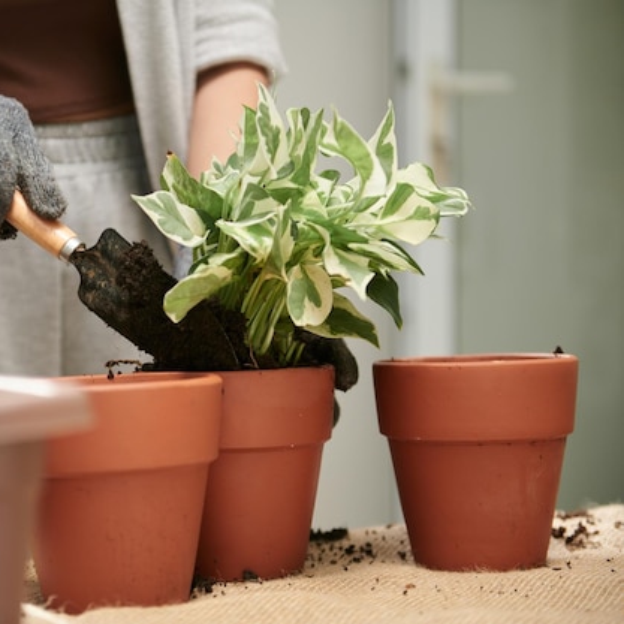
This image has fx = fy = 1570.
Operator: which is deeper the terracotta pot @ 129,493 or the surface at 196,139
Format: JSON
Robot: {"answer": "surface at 196,139"}
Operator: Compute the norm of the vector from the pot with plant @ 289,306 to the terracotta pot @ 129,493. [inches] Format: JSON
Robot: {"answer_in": 6.3}
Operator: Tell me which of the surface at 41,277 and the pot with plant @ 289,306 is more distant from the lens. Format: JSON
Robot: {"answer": "surface at 41,277"}
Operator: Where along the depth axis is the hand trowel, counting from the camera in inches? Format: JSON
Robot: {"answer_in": 41.3}
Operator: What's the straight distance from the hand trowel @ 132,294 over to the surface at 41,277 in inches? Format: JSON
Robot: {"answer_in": 16.1}
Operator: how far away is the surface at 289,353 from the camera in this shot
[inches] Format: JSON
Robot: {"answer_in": 42.7}
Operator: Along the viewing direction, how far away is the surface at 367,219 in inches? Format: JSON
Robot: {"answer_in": 40.0}
